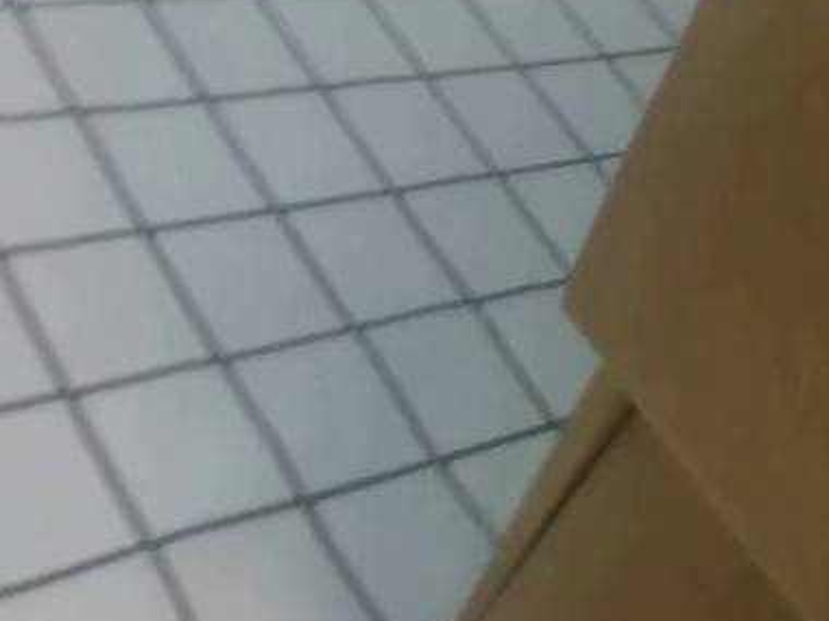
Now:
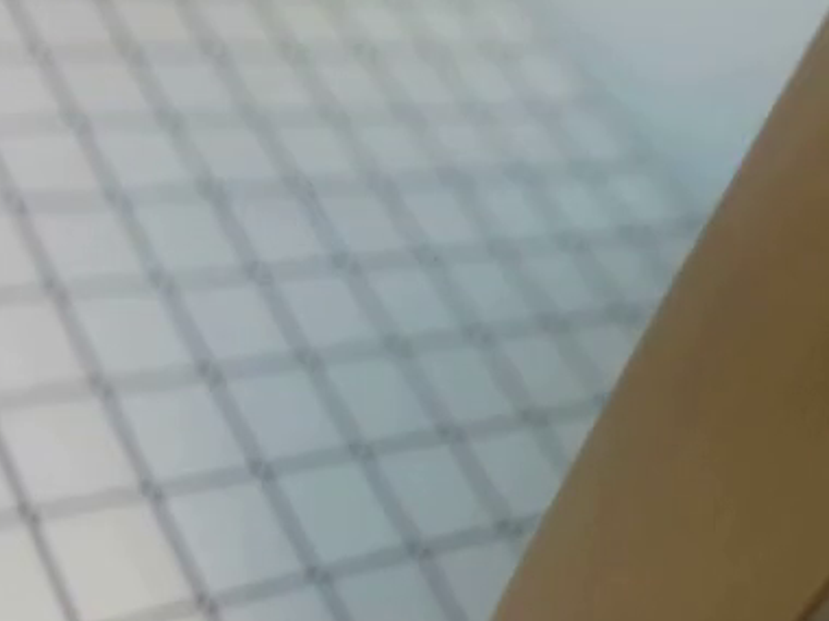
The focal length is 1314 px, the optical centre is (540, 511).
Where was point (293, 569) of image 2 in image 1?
[325, 322]
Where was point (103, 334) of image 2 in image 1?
[78, 51]
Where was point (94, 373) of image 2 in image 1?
[70, 95]
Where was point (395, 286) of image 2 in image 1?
[422, 9]
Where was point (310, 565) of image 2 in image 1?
[345, 317]
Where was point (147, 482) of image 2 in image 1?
[142, 219]
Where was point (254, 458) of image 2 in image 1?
[269, 195]
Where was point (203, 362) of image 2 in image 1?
[201, 86]
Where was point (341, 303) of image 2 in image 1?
[359, 26]
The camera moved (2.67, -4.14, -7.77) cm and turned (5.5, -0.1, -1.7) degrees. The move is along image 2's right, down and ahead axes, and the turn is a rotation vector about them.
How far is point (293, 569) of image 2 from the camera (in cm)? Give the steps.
Match in image 1: (325, 322)
Lens distortion: small
Corrected for the turn = (325, 322) rotated by (-5.5, 0.1, 1.7) degrees = (333, 443)
Shift in y = 443 - 569 = -126 px
Pixels from centre = 443 - 511 = -68 px
Depth = (focal length × move down - pixels from centre × move ahead) / shift = (1314 × (-4.14) - (-68) × (-7.77)) / (-126) = (-5439.96 - 528.36) / (-126) = -5968.32 / (-126) = 47.4 cm
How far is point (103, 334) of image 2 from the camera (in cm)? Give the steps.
Match in image 1: (78, 51)
Lens distortion: small
Corrected for the turn = (78, 51) rotated by (-5.5, 0.1, 1.7) degrees = (105, 176)
Shift in y = 176 - 334 = -158 px
Pixels from centre = 176 - 511 = -335 px
Depth = (focal length × move down - pixels from centre × move ahead) / shift = (1314 × (-4.14) - (-335) × (-7.77)) / (-158) = (-5439.96 - 2602.95) / (-158) = -8042.91 / (-158) = 50.9 cm
